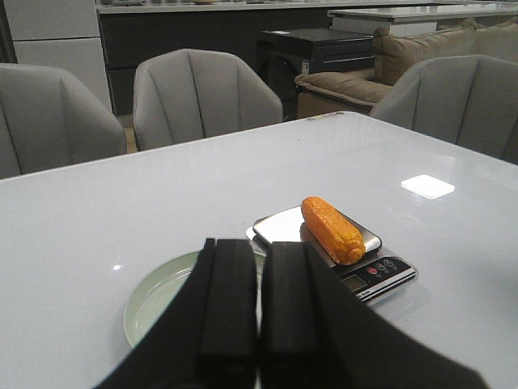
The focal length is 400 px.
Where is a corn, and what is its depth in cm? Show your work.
Location: (337, 235)
Edges: (318, 240), (345, 218)
Apparent size = sqrt((345 - 318)^2 + (240 - 218)^2) = 35 px
True size: about 4.5 cm
Distance = focal length * true size / apparent size = 400 * 4.5 / 35 = 51.4 cm
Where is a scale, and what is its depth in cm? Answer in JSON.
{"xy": [382, 271], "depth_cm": 49.9}
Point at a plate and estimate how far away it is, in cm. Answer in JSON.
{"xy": [160, 285], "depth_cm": 48.4}
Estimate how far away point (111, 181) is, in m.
0.79
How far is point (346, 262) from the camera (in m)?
0.48
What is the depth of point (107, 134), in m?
1.06
